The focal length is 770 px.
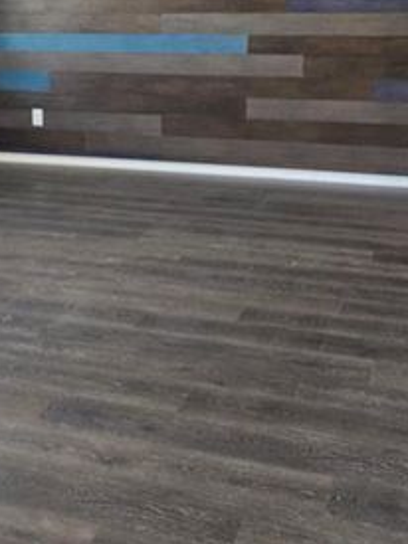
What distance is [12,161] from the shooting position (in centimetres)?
597

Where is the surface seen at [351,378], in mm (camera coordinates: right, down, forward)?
(482, 344, 2627)

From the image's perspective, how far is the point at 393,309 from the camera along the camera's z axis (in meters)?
3.18

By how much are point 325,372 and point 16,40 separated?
4.15 metres

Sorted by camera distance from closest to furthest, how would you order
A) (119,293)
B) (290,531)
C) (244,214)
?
(290,531), (119,293), (244,214)

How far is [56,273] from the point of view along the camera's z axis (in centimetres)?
352

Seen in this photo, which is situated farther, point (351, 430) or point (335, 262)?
point (335, 262)

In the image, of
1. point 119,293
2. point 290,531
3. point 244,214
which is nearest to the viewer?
point 290,531

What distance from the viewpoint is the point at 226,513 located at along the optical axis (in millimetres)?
1958

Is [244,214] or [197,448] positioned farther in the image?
[244,214]

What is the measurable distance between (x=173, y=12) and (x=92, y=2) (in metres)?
0.63

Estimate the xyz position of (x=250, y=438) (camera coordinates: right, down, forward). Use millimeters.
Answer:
(129, 467, 2277)

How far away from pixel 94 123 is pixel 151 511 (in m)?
4.20

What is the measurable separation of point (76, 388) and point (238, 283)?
1.12m

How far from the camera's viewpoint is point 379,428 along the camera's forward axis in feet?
7.68

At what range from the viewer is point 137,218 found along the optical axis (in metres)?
4.43

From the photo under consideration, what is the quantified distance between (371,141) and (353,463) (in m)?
3.47

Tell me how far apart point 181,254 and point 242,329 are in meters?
0.94

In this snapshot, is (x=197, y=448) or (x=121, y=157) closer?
(x=197, y=448)

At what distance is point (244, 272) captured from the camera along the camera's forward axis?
359cm

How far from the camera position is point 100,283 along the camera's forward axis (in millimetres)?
3416

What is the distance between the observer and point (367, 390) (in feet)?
8.37

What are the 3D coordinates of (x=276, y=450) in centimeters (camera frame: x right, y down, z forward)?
(20, 49, 222)
